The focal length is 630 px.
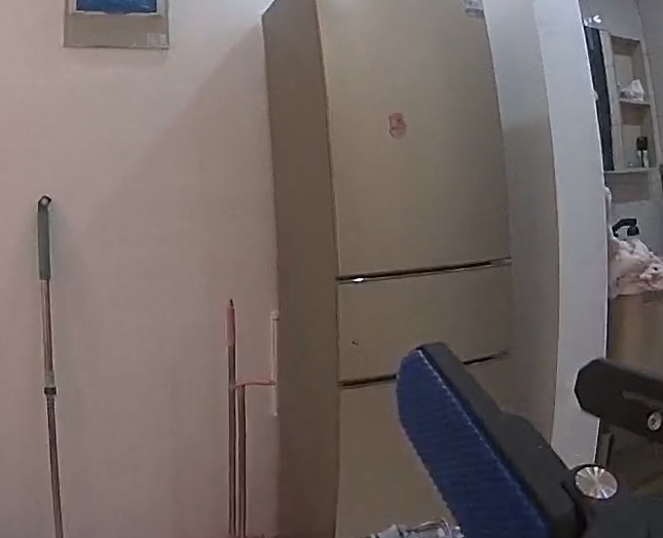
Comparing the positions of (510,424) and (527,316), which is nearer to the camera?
(510,424)

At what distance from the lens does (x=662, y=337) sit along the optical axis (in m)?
2.039

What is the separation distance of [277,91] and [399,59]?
436mm

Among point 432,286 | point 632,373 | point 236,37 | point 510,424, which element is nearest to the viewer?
point 510,424

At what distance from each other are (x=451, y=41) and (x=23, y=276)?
1.353 meters

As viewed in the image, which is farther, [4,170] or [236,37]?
[236,37]

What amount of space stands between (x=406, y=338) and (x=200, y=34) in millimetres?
1097

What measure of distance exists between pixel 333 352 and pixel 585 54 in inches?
50.42

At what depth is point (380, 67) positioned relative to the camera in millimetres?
1511

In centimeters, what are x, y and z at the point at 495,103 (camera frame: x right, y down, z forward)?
(46.6, -42.5, 165.3)

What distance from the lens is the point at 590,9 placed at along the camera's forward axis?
8.557 feet

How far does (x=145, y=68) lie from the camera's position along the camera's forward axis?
5.773ft

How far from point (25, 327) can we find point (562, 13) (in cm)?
193.3

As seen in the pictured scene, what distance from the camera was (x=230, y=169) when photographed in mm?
1870

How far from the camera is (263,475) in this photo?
191.3 cm

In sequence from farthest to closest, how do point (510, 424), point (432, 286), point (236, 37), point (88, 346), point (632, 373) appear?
point (236, 37) > point (88, 346) > point (432, 286) > point (632, 373) > point (510, 424)

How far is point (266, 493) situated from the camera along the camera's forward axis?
75.51 inches

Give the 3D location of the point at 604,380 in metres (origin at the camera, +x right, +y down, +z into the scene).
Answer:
(0.093, 0.039, 0.196)

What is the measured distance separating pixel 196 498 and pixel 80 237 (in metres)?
0.879

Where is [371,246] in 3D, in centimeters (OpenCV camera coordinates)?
(9.6, -5.0, 151.3)

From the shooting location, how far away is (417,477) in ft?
5.254

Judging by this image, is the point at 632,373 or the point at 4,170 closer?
the point at 632,373

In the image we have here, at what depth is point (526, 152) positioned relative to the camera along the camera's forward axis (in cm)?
195.2
